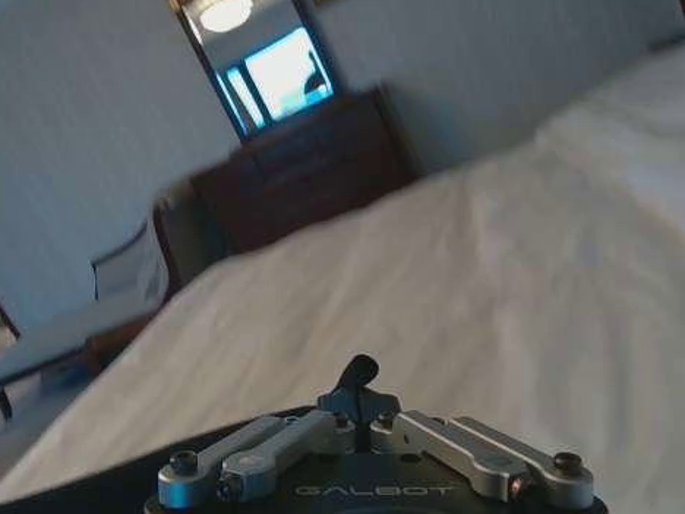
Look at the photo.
Query: How distant is point (593, 109) from point (281, 390)? Report lengths in centimeters. Round it. Don't use digits.
Result: Eighty-eight centimetres.
Query: Give the range difference of point (164, 201) relative to point (593, 109). Report lengths in centimeters. Round it. Don't use digits.
Result: One hundred eighty-one centimetres.
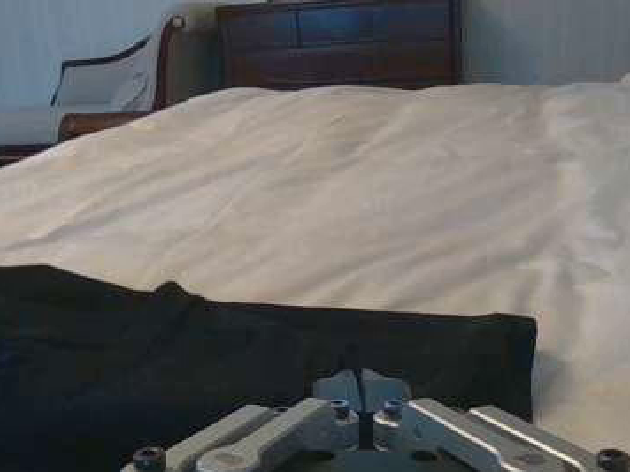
Query: How distant is point (604, 144) from point (406, 253)? Report lengths in centimeters. Round it. Don't use digits.
Result: Forty-four centimetres.
Query: Give the range difference of point (0, 20) relative to point (349, 179). Report lengths in centimeters. Round it. Don't use digits.
Result: Three hundred thirty centimetres.
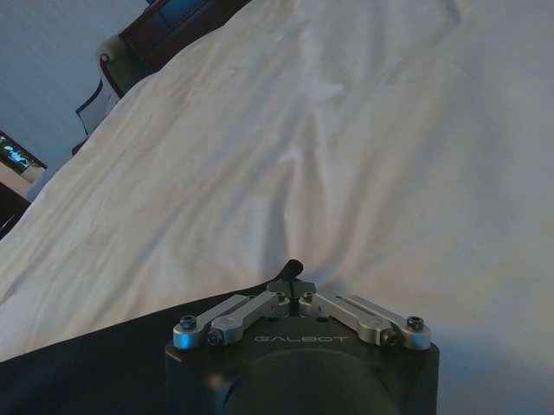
Query: How distant is point (29, 49) from point (525, 351)? Report lengths in centimeters. Round it. Don't use digits.
Result: Four hundred thirty centimetres.
Query: Give the range difference of point (132, 255) relative to point (358, 218). Report lengths in centimeters. Round it. Don't use digits.
Result: Fourteen centimetres.
